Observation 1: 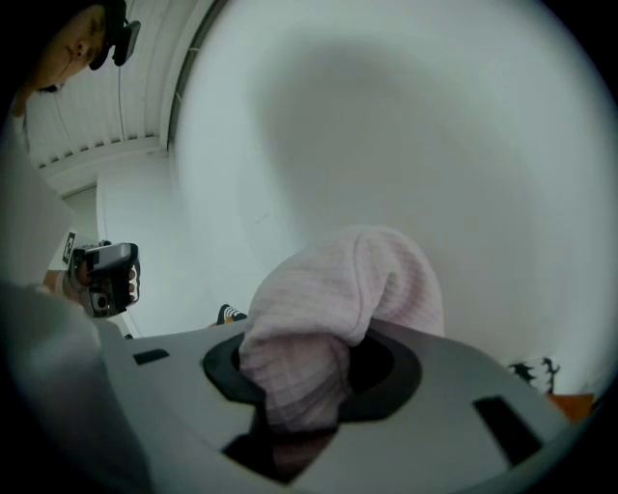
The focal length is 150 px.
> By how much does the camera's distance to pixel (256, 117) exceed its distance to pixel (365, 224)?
That's about 6.9 cm.
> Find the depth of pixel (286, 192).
It's about 27.1 cm away.
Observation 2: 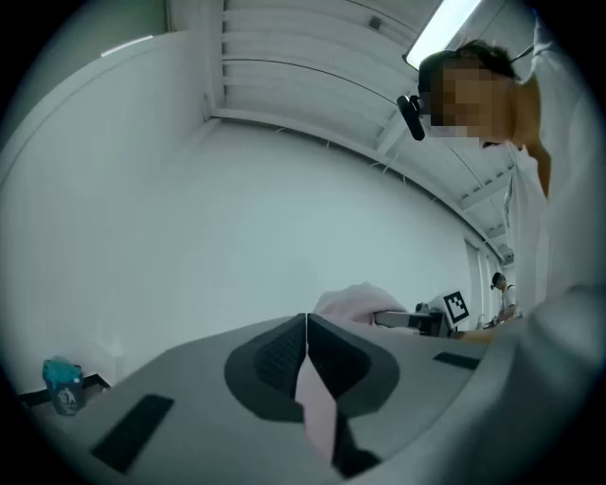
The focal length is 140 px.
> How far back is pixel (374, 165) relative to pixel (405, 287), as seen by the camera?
Close to 42.2 cm.
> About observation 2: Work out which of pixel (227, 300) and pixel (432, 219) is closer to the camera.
That would be pixel (227, 300).
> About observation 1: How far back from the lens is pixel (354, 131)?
Somewhere near 16.3 cm.
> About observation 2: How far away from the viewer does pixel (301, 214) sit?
About 104.9 cm from the camera.
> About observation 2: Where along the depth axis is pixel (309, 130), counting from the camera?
About 121.5 cm.
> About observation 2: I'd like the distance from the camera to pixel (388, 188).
The camera is 143.6 cm from pixel (388, 188).
